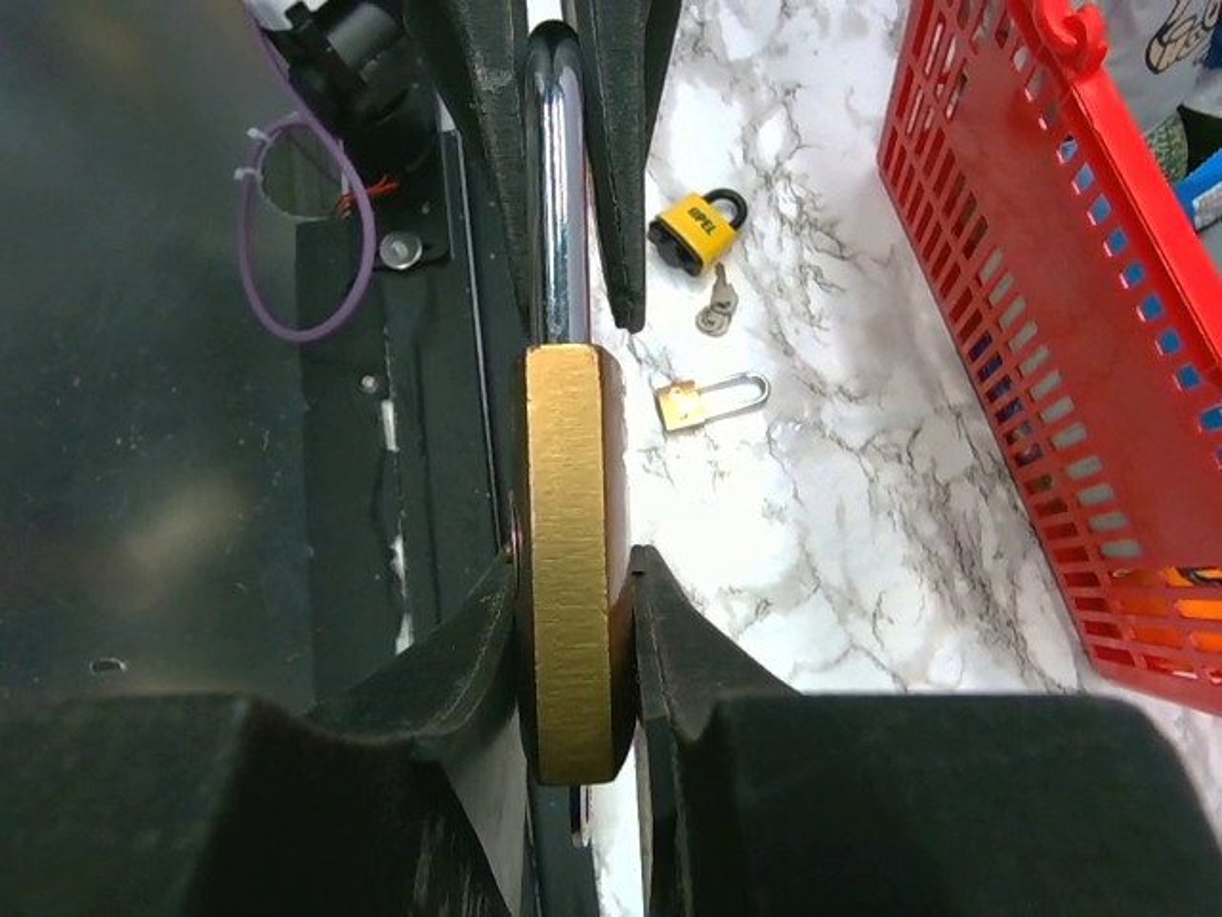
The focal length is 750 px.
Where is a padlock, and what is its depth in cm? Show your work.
Pixel: (690, 234)
Opposite edges: (679, 202), (723, 252)
Apparent span = sqrt((723 - 679)^2 + (252 - 202)^2) = 67 px
Physical span: about 4.6 cm
Depth = focal length * physical span / apparent span = 750 * 4.6 / 67 = 51.5 cm
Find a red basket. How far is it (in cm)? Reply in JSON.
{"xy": [1072, 276], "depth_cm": 34.0}
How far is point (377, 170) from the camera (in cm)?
53.8
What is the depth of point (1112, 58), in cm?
32.6
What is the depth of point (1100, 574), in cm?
39.5
